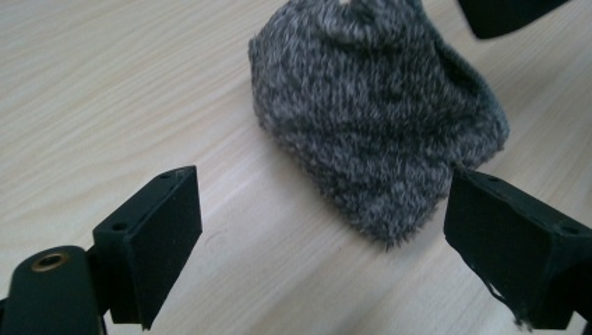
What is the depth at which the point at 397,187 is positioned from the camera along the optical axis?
145 millimetres

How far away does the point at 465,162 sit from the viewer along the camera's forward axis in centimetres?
14.4

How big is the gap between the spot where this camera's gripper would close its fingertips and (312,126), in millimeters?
38

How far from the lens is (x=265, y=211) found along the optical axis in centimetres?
16.0

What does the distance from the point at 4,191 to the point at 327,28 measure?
199 mm

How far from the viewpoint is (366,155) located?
0.469 ft

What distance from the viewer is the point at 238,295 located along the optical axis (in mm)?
138

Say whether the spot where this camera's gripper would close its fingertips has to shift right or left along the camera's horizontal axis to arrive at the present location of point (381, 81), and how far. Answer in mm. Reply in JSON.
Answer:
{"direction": "right", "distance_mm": 27}

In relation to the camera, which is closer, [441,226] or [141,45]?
[441,226]

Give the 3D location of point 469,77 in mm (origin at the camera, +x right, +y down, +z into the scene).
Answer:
(79, -41, 137)

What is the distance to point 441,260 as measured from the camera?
0.142m

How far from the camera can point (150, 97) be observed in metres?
0.207

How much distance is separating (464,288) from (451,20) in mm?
207

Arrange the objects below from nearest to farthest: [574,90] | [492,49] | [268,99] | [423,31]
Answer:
1. [423,31]
2. [268,99]
3. [574,90]
4. [492,49]

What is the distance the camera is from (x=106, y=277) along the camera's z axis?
0.065 m

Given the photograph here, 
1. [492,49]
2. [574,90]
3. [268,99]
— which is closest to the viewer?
[268,99]

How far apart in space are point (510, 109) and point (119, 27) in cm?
30.1

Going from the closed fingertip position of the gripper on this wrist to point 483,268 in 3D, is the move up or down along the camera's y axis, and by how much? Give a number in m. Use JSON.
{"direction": "down", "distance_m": 0.020}

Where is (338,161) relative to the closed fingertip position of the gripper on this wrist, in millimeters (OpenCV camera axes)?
(10, -11, 29)

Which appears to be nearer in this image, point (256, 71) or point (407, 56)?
point (407, 56)

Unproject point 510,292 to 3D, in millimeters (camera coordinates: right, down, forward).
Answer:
(52, 31, 73)

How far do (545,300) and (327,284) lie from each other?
8.7 centimetres

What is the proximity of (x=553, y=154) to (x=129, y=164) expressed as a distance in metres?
0.245

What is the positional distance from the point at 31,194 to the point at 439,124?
0.222m

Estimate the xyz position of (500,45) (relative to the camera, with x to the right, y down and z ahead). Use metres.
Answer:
(0.151, -0.090, 0.222)

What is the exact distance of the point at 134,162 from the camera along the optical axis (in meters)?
0.179

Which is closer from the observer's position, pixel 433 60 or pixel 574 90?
pixel 433 60
